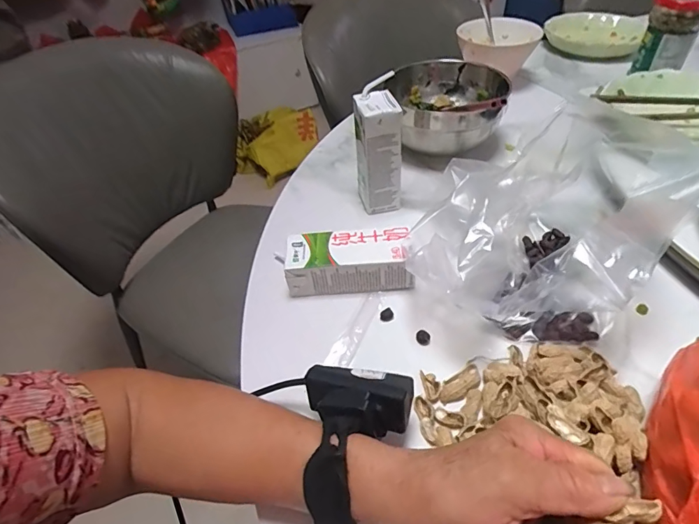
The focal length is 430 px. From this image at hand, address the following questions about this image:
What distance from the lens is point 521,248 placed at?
41.1cm

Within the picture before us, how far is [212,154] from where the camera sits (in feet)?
3.479

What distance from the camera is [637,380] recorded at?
0.329 m

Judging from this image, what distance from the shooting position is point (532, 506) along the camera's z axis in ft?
0.622

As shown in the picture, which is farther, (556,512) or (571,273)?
(571,273)

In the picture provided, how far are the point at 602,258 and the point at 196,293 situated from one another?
30.96 inches

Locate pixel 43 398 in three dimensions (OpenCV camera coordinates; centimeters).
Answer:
(-16.2, 7.2, 22.6)

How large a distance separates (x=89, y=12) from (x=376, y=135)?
224.2cm

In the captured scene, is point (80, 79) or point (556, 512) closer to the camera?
point (556, 512)

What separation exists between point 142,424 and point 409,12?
968 millimetres

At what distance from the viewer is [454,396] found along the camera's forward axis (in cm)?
32.3

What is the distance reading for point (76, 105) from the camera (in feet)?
2.936

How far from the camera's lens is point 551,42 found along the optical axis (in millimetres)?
807

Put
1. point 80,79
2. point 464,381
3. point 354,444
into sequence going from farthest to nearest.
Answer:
1. point 80,79
2. point 464,381
3. point 354,444

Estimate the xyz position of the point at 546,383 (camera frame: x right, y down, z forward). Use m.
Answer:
(0.150, 0.093, 0.324)

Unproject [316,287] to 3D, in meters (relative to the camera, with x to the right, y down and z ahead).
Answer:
(-0.031, 0.024, 0.399)

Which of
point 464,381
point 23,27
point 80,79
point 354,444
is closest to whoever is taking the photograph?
point 354,444

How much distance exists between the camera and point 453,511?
0.636 feet

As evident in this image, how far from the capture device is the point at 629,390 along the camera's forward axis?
0.320 metres

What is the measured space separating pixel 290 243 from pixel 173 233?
0.714 m

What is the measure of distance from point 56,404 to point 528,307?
33.2 centimetres

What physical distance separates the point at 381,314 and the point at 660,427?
0.688ft

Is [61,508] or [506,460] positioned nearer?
[506,460]
